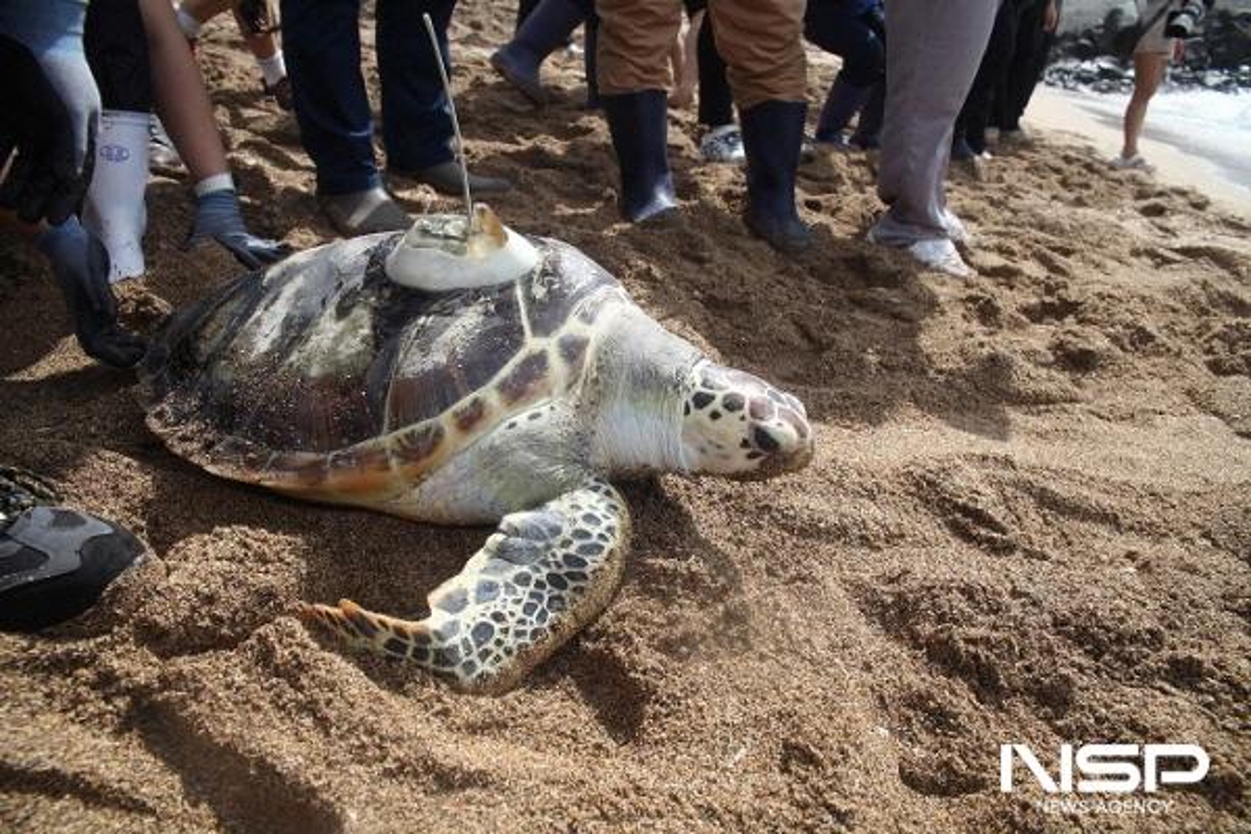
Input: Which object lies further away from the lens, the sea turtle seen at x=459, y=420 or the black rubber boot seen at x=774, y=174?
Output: Depth comparison of the sea turtle seen at x=459, y=420 and the black rubber boot seen at x=774, y=174: the farther is the black rubber boot.
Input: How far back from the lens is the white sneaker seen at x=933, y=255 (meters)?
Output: The z-distance from the camera to the white sneaker seen at x=933, y=255 is 2.171 m.
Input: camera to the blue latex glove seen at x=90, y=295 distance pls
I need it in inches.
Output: The blue latex glove seen at x=90, y=295 sits 56.7 in from the camera.
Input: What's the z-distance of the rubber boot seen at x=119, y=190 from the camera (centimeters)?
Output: The rubber boot seen at x=119, y=190 is at a depth of 164.9 cm.
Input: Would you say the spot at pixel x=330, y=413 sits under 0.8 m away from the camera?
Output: no
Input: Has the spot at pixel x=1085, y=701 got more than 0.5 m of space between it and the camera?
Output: yes
